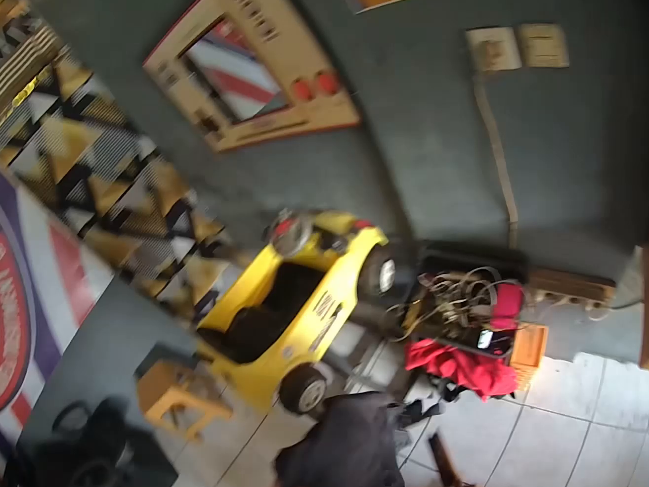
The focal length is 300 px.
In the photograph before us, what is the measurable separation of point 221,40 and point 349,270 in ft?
6.264

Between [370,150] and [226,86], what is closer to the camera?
[370,150]

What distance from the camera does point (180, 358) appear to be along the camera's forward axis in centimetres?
164.3

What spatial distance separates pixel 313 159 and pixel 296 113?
0.648ft

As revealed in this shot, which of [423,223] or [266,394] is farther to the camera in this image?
[423,223]

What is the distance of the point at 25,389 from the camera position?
35.52 inches

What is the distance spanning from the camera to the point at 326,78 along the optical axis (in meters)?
0.644

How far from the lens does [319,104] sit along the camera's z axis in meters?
0.723

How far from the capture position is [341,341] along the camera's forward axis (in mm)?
1500

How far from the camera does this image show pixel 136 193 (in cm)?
145.5

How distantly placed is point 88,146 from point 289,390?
1.544 m

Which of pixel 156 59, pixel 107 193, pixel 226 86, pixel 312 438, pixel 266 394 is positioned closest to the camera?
pixel 312 438

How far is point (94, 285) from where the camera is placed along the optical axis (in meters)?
1.265

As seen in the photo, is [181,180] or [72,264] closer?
[72,264]

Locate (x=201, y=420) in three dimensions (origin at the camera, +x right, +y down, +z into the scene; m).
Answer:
(-0.704, 1.071, 1.484)

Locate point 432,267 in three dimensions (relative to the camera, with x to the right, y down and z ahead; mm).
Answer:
(365, 78, 973)

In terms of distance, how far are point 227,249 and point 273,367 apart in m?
1.434

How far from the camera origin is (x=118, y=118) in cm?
127.4

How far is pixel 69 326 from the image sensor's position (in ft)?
3.801

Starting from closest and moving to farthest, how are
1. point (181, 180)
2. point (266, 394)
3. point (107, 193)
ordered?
point (266, 394), point (107, 193), point (181, 180)

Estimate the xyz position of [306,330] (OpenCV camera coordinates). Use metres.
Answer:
(-0.046, 0.235, 0.795)

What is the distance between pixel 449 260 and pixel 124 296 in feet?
5.061

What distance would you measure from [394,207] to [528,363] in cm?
78.5
